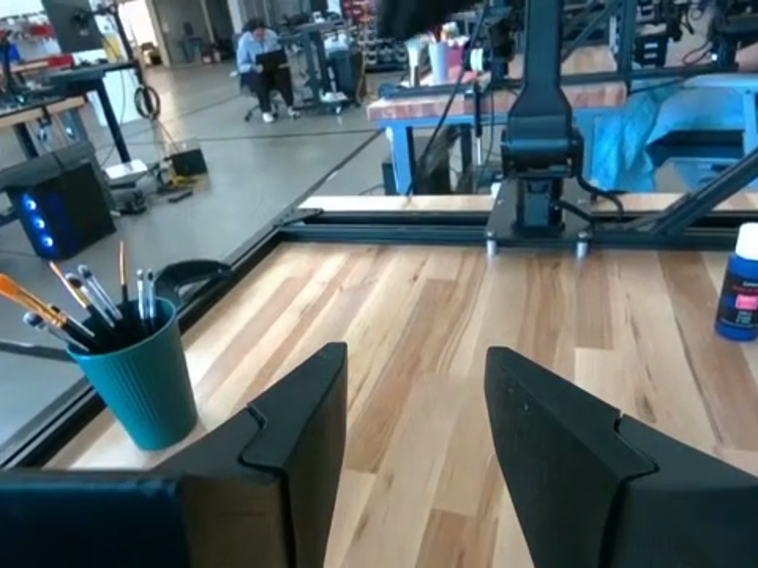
gripper advance to level with the blue bottle: 295 millimetres.
the blue bottle L-R distance from jaws: Right 294 millimetres.
